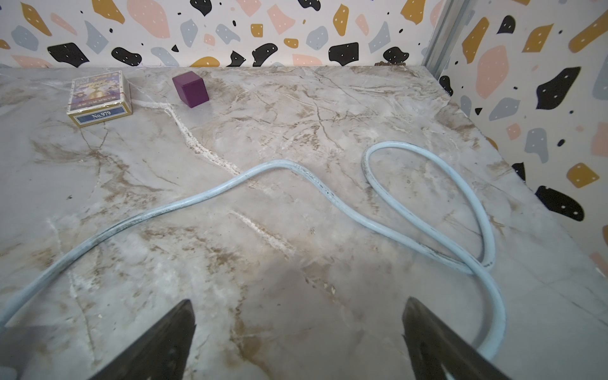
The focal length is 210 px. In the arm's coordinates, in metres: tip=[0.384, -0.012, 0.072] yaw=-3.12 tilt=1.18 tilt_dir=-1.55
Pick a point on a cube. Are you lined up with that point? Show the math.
Cube: pixel (190, 89)
Where the gripper would land if it went straight down: (299, 334)
Error right in the image ≈ -0.143 m
Error up in the image ≈ 0.247 m
Image right, in the arm's axes = (cos(yaw), sin(yaw)) = (cos(-3.12), sin(-3.12)) = (-1.000, -0.022)
Image up, in the arm's axes = (-sin(yaw), cos(yaw)) = (0.022, -1.000)
Move = error right * image right + error up * image up = -0.143 * (-1.000, -0.022) + 0.247 * (0.022, -1.000) = (0.148, -0.244) m
Goal = tip + move = (0.384, -0.012) + (0.148, -0.244) = (0.532, -0.256) m
Length of the move = sqrt(0.148^2 + (-0.244)^2) = 0.285 m
Lined up (within 0.02 m)? 0.285 >= 0.02, so no
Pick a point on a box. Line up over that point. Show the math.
Box: pixel (98, 98)
Where the gripper would land if it went straight down: (299, 334)
Error right in the image ≈ -0.252 m
Error up in the image ≈ 0.226 m
Image right, in the arm's axes = (cos(yaw), sin(yaw)) = (cos(-3.12), sin(-3.12)) = (-1.000, -0.022)
Image up, in the arm's axes = (-sin(yaw), cos(yaw)) = (0.022, -1.000)
Move = error right * image right + error up * image up = -0.252 * (-1.000, -0.022) + 0.226 * (0.022, -1.000) = (0.257, -0.220) m
Goal = tip + move = (0.384, -0.012) + (0.257, -0.220) = (0.641, -0.232) m
Length of the move = sqrt(0.257^2 + (-0.220)^2) = 0.338 m
Lined up before moving (within 0.02 m)? 0.338 >= 0.02, so no
